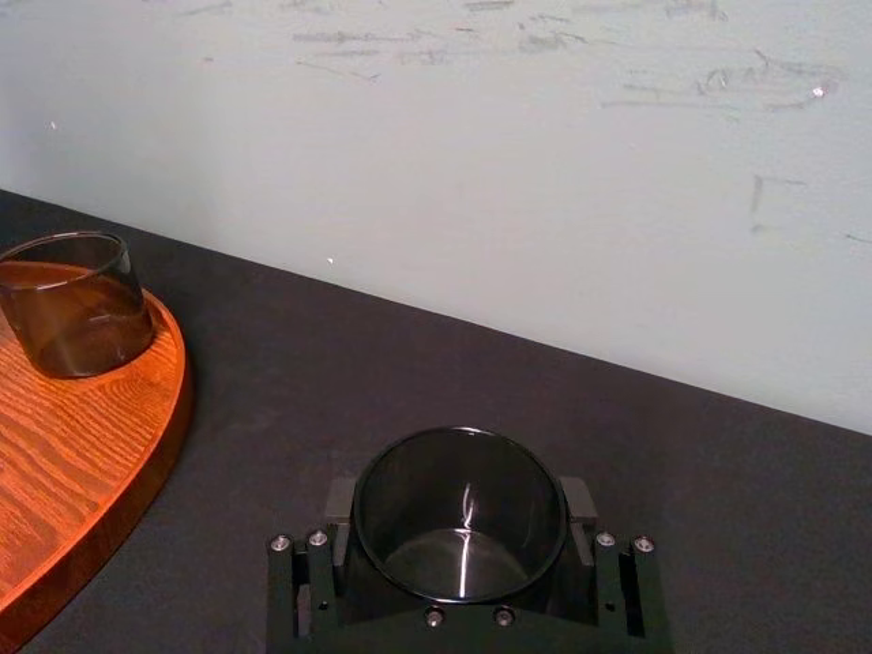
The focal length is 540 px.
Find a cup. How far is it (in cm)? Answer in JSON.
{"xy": [74, 307], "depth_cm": 27.9}
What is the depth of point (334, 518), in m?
0.160
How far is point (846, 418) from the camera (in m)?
0.297
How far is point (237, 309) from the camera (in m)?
0.379
